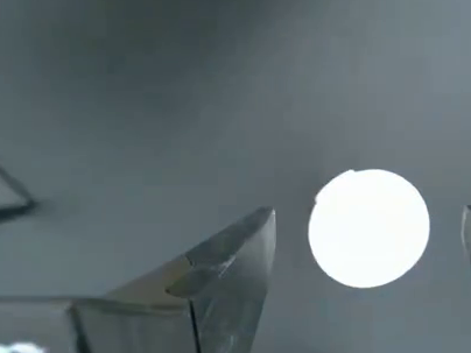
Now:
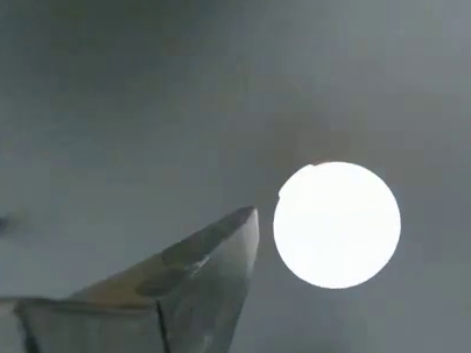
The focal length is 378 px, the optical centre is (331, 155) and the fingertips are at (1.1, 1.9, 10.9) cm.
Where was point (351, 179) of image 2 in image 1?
[387, 186]
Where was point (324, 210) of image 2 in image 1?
[364, 210]
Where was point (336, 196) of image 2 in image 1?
[375, 199]
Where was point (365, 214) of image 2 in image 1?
[399, 218]
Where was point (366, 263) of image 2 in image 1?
[393, 264]
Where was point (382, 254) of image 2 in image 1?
[410, 257]
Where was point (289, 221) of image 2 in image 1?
[327, 222]
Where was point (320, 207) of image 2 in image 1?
[360, 208]
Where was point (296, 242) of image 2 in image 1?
[331, 243]
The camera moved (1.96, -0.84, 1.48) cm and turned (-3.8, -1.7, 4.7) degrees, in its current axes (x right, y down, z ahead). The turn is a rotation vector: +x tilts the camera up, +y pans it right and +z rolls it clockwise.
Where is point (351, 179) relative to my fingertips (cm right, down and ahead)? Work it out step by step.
Match in image 1: (387, 186)
Lens distortion: small
Corrected for the turn = (387, 186) rotated by (3.8, 1.7, -4.7) degrees = (400, 156)
Disparity in x = 400 - 351 = 49 px
Pixels from centre = 400 - 331 = 69 px
Depth = (focal length * move right - pixels from centre * move ahead) / disparity = (378 * 1.96 - 69 * 1.48) / 49 = (740.88 - 102.12) / 49 = 638.76 / 49 = 13.0 cm
Right of the camera = (x - centre x) * depth / focal length = (351 - 331) * 13.0 / 378 = 0.7 cm
Down from the camera = (y - centre y) * depth / focal length = (179 - 155) * 13.0 / 378 = 0.8 cm
From the fingertips = (right, down, depth) - fingertips = (0.7, 0.8, 13.0) - (1.1, 1.9, 10.9) = (-0.4, -1.1, 2.1) cm
Is that point where the fingertips would close? no
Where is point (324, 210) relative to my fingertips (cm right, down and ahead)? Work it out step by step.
Match in image 1: (364, 210)
Lens distortion: small
Corrected for the turn = (364, 210) rotated by (3.8, 1.7, -4.7) degrees = (378, 181)
Disparity in x = 378 - 324 = 54 px
Pixels from centre = 378 - 331 = 47 px
Depth = (focal length * move right - pixels from centre * move ahead) / disparity = (378 * 1.96 - 47 * 1.48) / 54 = (740.88 - 69.56) / 54 = 671.32 / 54 = 12.4 cm
Right of the camera = (x - centre x) * depth / focal length = (324 - 331) * 12.4 / 378 = -0.2 cm
Down from the camera = (y - centre y) * depth / focal length = (210 - 155) * 12.4 / 378 = 1.8 cm
From the fingertips = (right, down, depth) - fingertips = (-0.2, 1.8, 12.4) - (1.1, 1.9, 10.9) = (-1.3, -0.1, 1.5) cm
Is that point where the fingertips would close? maybe
